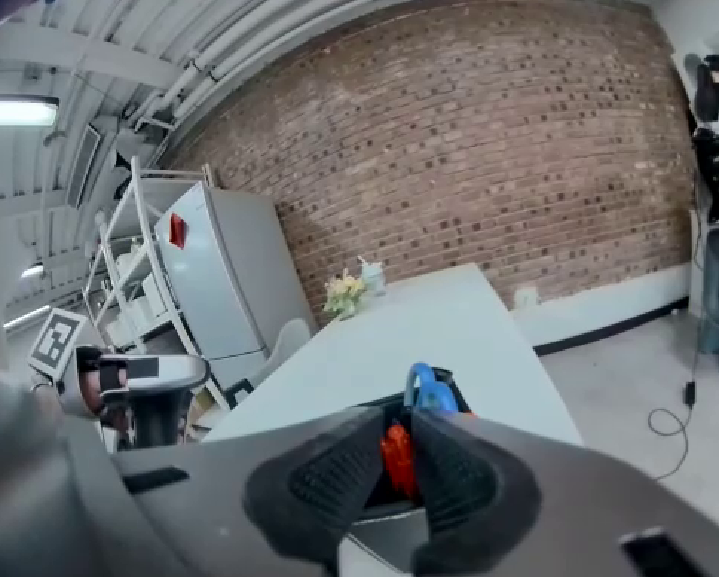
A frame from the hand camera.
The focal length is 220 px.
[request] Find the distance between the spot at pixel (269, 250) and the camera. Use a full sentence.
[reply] The camera sees the spot at pixel (269, 250) at a depth of 131.5 cm.
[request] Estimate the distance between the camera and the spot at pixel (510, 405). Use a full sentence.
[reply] The spot at pixel (510, 405) is at a depth of 22.2 cm.
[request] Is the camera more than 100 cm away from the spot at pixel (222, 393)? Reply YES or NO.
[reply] YES
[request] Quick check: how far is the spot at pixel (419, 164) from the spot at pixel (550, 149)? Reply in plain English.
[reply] Straight-line distance, the spot at pixel (419, 164) to the spot at pixel (550, 149): 77.9 cm.
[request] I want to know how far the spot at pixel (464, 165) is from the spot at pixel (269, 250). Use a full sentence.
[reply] Measured point to point, the spot at pixel (464, 165) and the spot at pixel (269, 250) are 122.2 cm apart.
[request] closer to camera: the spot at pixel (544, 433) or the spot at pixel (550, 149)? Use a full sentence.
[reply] Looking at the spot at pixel (544, 433) and the spot at pixel (550, 149), the camera sits closer to the spot at pixel (544, 433).
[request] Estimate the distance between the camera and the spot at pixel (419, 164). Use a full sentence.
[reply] From where the picture was taken, the spot at pixel (419, 164) is about 115.1 cm away.
